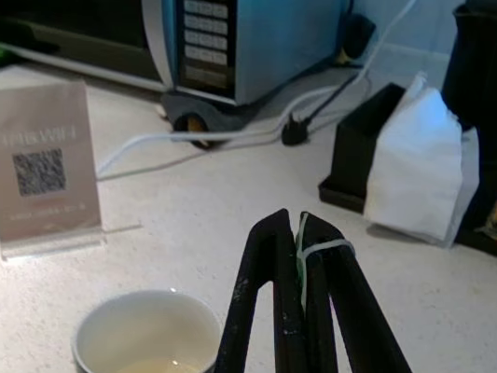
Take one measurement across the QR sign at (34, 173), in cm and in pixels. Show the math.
Actual size ~ 4.3 cm
Endpoints: (16, 176), (64, 169)
Size in the image = sqrt((64 - 16)**2 + (176 - 169)**2) = 49 px
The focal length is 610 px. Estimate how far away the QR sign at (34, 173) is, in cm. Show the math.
Distance = focal length * actual size / size in the image = 610 * 4.3 / 49 = 53.5 cm
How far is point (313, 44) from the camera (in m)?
0.943
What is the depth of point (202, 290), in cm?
54.8
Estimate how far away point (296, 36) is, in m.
0.877
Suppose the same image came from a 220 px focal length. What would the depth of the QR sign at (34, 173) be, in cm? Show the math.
Distance = focal length * actual size / size in the image = 220 * 4.3 / 49 = 19.3 cm
